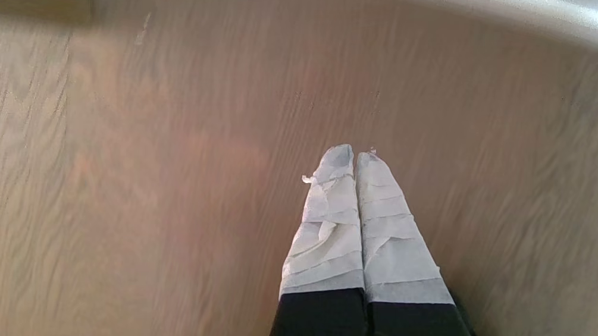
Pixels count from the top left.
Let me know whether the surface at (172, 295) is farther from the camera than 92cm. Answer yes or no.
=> no
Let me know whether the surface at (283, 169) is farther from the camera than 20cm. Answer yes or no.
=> yes
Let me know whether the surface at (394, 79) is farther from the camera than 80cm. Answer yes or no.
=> no
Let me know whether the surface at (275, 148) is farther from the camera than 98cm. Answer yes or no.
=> no
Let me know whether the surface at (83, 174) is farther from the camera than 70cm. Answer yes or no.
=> no
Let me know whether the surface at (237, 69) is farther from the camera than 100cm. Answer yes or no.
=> no
